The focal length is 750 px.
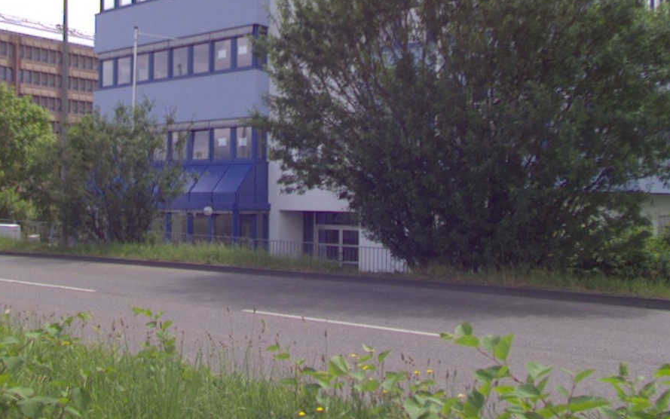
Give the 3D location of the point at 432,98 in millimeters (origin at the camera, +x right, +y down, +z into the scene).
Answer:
(1466, -1662, 11809)

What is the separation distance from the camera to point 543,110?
11.1 meters

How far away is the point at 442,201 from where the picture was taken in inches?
489

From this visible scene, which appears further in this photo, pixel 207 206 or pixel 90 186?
pixel 207 206

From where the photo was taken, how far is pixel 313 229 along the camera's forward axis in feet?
104

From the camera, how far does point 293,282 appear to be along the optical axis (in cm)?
1295

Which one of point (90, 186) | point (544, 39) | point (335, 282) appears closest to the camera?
point (544, 39)

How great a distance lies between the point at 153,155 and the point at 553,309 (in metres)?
9.94

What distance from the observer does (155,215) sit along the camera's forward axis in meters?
18.1

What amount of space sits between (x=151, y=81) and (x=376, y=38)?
21.7 metres

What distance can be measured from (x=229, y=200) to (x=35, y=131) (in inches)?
1494

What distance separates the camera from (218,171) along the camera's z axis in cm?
3061

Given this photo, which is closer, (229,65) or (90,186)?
(90,186)

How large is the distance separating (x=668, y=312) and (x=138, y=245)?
12.2 metres

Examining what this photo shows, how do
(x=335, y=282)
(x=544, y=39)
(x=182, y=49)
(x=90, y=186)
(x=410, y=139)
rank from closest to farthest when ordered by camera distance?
(x=544, y=39) → (x=410, y=139) → (x=335, y=282) → (x=90, y=186) → (x=182, y=49)

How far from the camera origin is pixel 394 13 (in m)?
12.1

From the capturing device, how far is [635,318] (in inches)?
378

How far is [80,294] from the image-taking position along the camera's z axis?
11.4m

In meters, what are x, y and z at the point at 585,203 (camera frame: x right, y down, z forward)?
(3.75, -0.10, 12.14)

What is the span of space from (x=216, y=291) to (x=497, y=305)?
13.6 ft

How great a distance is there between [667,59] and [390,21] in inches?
161

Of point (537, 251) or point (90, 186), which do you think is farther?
point (90, 186)

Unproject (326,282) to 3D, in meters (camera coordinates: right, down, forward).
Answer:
(-0.18, 1.19, 12.94)
